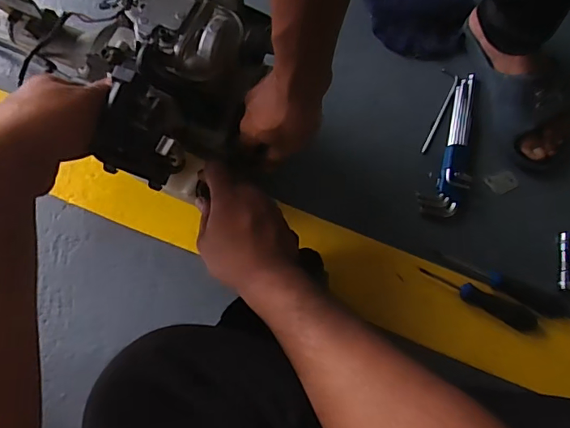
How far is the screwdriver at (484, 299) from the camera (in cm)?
57.5
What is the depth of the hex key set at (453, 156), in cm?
62.9
